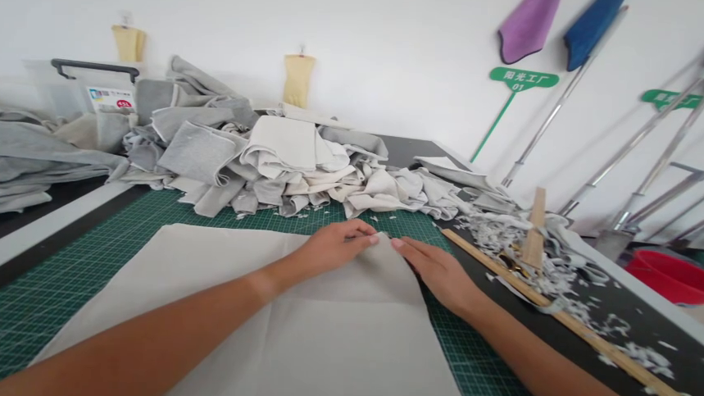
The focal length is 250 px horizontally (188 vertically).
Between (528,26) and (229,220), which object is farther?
(528,26)

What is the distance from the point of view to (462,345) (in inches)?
14.31

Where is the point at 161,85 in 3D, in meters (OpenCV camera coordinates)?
(-0.475, -0.367, 0.526)

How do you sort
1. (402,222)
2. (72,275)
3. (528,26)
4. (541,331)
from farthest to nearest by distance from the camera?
(528,26) > (402,222) > (541,331) > (72,275)

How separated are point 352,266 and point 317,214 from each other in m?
0.16

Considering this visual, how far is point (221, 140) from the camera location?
1.537 ft

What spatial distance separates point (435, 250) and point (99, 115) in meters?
0.78

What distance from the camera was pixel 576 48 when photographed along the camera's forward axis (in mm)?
1006

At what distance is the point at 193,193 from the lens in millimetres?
492

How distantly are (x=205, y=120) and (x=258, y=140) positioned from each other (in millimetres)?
152

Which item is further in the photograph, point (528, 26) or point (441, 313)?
point (528, 26)

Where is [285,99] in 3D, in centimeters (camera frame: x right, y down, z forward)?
(-30.9, -60.8, 107.2)

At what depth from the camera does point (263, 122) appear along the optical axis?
547 millimetres

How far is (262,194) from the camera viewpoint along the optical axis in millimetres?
517

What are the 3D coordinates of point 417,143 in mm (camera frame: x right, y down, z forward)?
(321, -356, 1237)

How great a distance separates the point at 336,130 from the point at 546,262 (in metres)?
0.57

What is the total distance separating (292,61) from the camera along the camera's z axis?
3.125 ft

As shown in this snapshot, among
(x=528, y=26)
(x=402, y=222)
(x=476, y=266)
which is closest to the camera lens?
(x=476, y=266)

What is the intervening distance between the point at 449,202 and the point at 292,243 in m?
0.39

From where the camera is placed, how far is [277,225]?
1.589 ft

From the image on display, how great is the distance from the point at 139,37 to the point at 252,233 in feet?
4.26

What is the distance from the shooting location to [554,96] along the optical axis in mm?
1242

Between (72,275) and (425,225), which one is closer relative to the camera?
(72,275)
